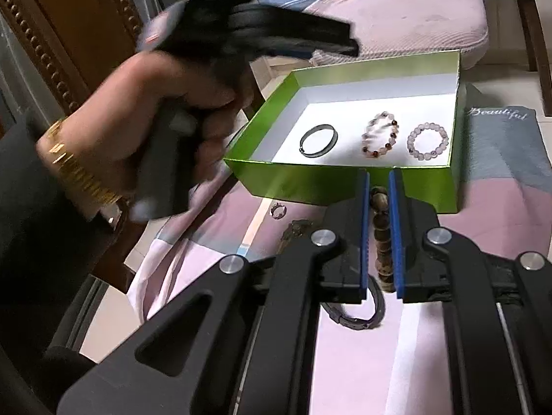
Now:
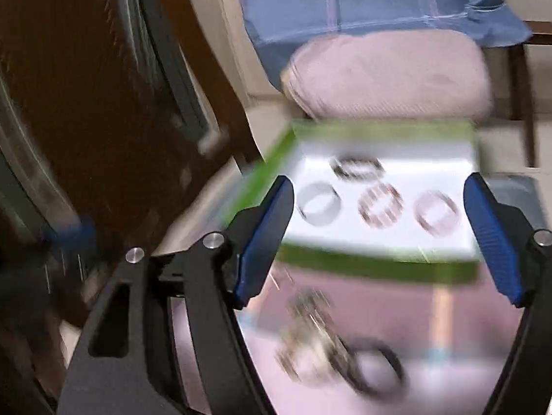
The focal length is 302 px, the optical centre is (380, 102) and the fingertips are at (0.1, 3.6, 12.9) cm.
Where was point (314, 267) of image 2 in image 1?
[309, 198]
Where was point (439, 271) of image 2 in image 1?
[427, 193]
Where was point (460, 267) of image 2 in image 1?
[447, 191]
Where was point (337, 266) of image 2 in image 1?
[329, 194]
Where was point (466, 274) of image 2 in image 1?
[452, 197]
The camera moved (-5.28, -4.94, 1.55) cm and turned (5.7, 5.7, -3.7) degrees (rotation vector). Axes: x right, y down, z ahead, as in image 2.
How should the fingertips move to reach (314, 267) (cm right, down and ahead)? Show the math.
In image 1: (309, 198)
Lens distortion: too large to triangulate
Depth ~ 29.0 cm
Right of the camera ~ -7.3 cm
Down from the camera ~ 18.1 cm
From the fingertips = (right, down, depth) - fingertips = (-7.3, 18.1, 29.0) - (0.1, 3.6, 12.9) = (-7.4, 14.5, 16.1) cm
Would the fingertips close on that exact spot? no
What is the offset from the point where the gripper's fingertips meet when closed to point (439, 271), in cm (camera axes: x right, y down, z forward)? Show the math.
In image 1: (427, 193)
Lens distortion: too large to triangulate
Depth ~ 24.2 cm
Right of the camera ~ 5.5 cm
Down from the camera ~ 15.5 cm
From the fingertips = (right, down, depth) - fingertips = (5.5, 15.5, 24.2) - (0.1, 3.6, 12.9) = (5.4, 11.9, 11.3) cm
Would the fingertips close on that exact spot? no
